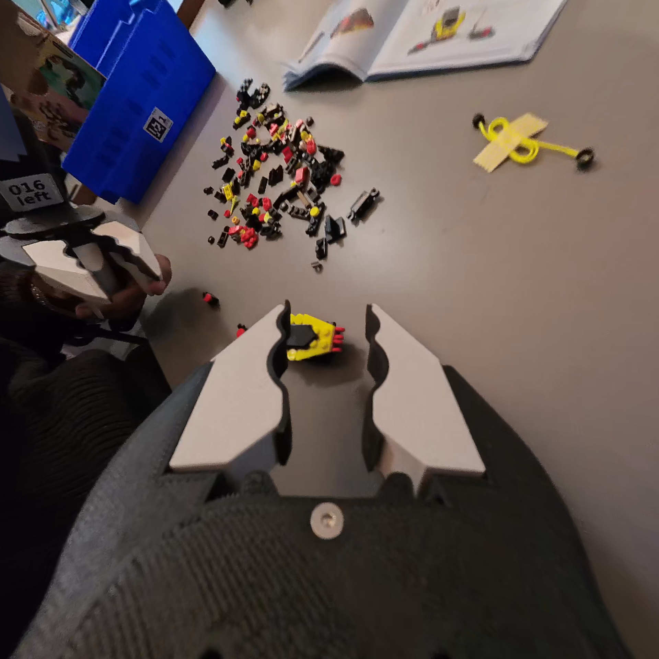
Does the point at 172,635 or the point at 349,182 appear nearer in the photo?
the point at 172,635

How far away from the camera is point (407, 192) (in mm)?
190

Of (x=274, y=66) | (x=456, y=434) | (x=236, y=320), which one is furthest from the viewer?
(x=274, y=66)

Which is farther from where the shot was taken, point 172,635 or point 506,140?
point 506,140

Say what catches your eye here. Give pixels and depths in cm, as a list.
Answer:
- grey table (499, 321): 13.9 cm
- open booklet (428, 43): 21.2 cm
- blue bin (135, 117): 42.9 cm

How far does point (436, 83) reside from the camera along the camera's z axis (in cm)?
20.1

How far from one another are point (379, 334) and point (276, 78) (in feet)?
1.30

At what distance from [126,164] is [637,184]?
24.11 inches

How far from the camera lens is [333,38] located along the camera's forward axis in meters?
0.25

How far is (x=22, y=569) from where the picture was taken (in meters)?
0.17

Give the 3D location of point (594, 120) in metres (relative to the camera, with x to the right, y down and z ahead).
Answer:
(0.134, -0.105, 0.140)

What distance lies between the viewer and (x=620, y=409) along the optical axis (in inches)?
4.24

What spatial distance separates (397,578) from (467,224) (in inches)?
6.68

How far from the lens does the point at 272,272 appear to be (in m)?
0.24

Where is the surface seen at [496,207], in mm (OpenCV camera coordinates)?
(93, -68, 155)

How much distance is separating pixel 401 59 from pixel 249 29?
0.38 metres

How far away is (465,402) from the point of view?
0.257 ft

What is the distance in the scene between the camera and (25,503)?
184mm
